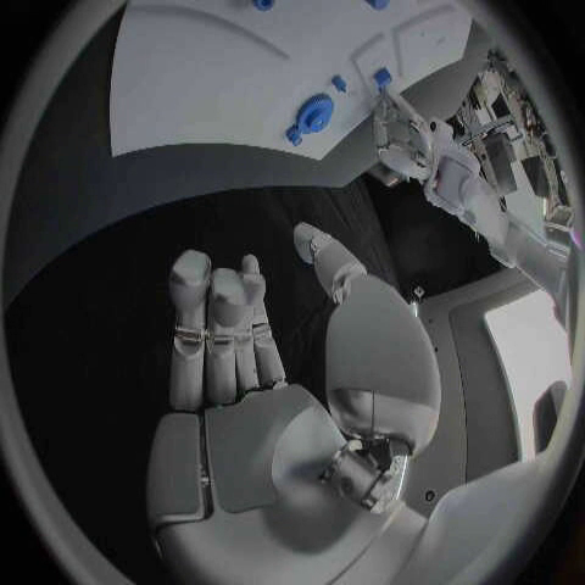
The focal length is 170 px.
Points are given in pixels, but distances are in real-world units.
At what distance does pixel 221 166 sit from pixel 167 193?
0.08m

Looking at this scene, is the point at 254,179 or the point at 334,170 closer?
the point at 254,179

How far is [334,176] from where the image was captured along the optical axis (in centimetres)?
51.3

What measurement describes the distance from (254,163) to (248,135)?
0.07m

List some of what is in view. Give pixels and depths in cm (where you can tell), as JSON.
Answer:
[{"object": "gear", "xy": [312, 118], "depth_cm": 17.9}, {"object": "board", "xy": [194, 87]}]

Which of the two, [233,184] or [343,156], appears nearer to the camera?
[233,184]

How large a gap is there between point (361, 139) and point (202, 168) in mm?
384

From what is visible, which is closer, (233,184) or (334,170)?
(233,184)

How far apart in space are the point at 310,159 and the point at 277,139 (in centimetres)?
13.8

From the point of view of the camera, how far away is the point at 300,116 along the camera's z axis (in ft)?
0.58

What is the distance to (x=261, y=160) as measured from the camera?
0.24 m

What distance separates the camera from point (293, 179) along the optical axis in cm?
38.1

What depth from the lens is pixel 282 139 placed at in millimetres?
217

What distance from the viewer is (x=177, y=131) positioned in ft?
0.36

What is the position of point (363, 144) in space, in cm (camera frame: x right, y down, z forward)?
(21.2, -33.2, 36.1)

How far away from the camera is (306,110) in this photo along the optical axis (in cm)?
16.6

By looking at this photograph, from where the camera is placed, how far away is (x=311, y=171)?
1.275 ft

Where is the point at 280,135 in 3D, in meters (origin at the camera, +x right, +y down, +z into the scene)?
(-0.011, -0.192, 0.208)
